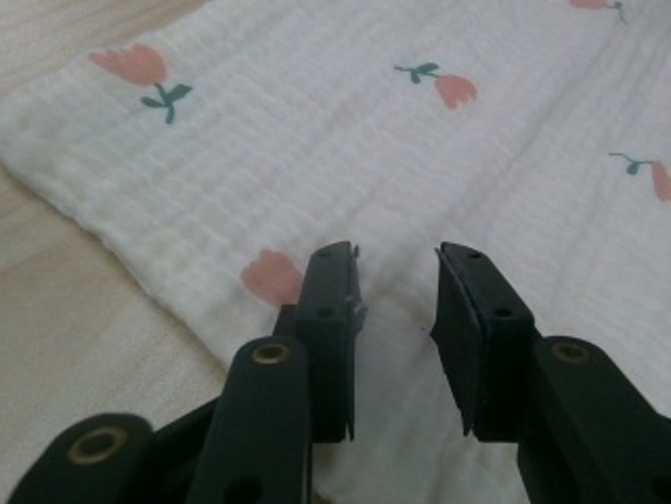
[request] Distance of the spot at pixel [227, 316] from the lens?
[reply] 0.108 metres
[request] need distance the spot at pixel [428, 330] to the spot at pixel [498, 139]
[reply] 0.076 metres
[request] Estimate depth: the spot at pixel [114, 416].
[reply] 0.062 metres
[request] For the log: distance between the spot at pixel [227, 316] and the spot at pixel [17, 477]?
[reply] 0.048 metres
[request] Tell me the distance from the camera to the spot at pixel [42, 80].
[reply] 0.126 metres
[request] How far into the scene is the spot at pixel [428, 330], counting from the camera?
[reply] 0.116 metres
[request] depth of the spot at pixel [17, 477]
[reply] 0.086 metres
